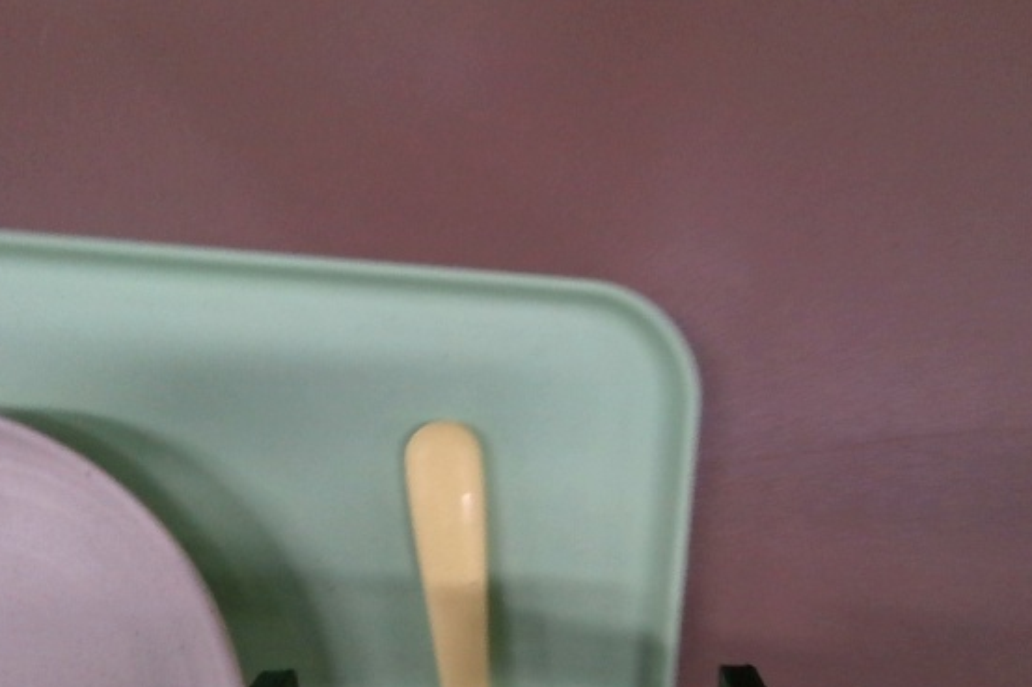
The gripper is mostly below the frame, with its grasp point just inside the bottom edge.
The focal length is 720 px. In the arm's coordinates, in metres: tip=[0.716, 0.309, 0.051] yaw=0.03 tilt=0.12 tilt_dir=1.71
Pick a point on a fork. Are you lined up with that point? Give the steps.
Fork: at (461, 641)
Where the gripper would land: (522, 619)
Error right in the image ≈ -0.018 m
Error up in the image ≈ -0.005 m
Image right, in the arm's axes = (cos(yaw), sin(yaw)) = (cos(0.03), sin(0.03)) = (1.000, 0.030)
Image up, in the arm's axes = (-sin(yaw), cos(yaw)) = (-0.030, 1.000)
Move = error right × image right + error up × image up = -0.018 × (1.000, 0.030) + (-0.005) × (-0.030, 1.000) = (-0.018, -0.006) m
New position = tip + move = (0.716, 0.309) + (-0.018, -0.006) = (0.698, 0.303) m
Distance to move = √((-0.018)² + (-0.006)²) = 0.019 m
Lined up (within 0.02 m)? 0.019 < 0.02, so yes
